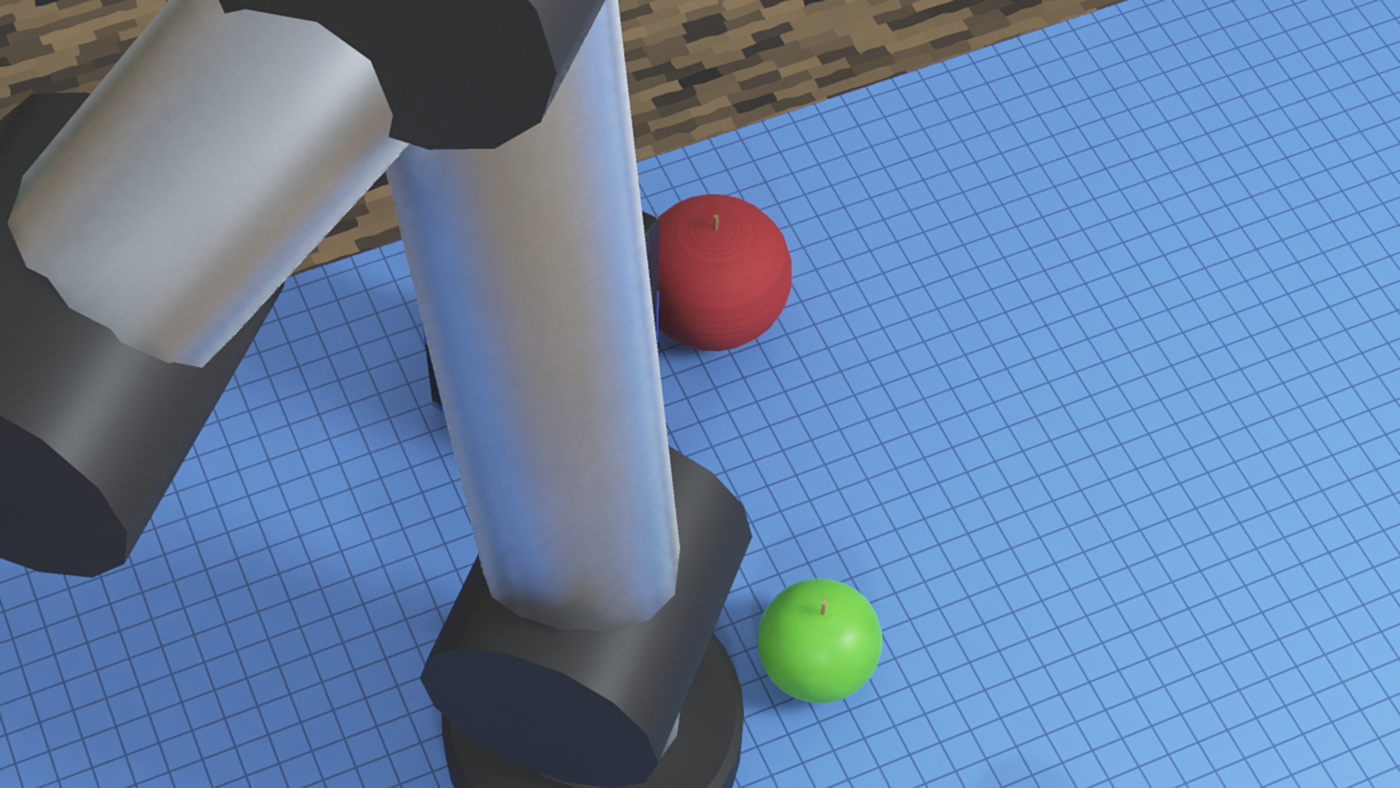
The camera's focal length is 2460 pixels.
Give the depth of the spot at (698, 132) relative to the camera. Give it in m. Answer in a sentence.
The camera is 2.59 meters from the spot at (698, 132).
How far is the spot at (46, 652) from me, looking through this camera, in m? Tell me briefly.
Estimated at 1.20 meters.
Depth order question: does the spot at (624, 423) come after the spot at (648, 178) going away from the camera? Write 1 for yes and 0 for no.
0
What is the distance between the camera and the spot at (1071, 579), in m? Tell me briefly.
Roughly 1.24 meters from the viewpoint.
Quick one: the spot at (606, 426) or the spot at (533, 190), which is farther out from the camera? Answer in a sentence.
The spot at (606, 426) is deeper.
